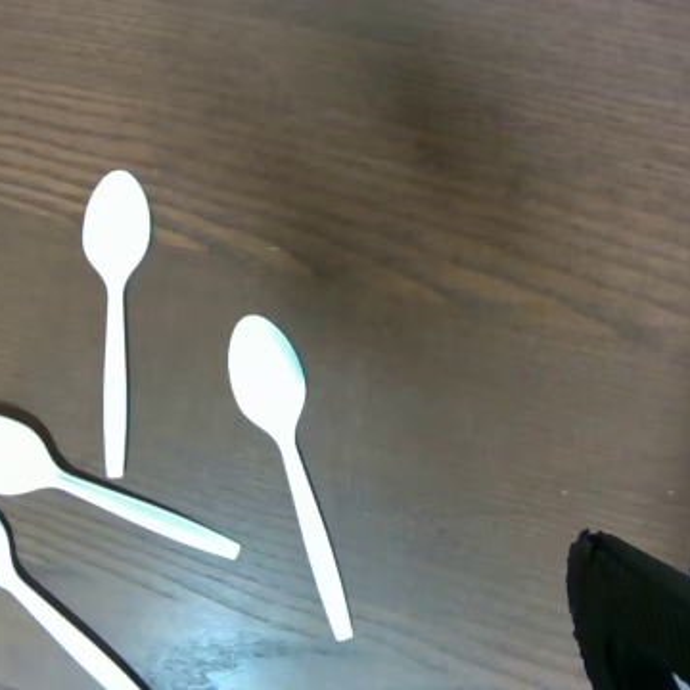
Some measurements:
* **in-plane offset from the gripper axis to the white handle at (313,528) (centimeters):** right: 2; down: 15
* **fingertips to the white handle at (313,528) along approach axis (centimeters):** 17
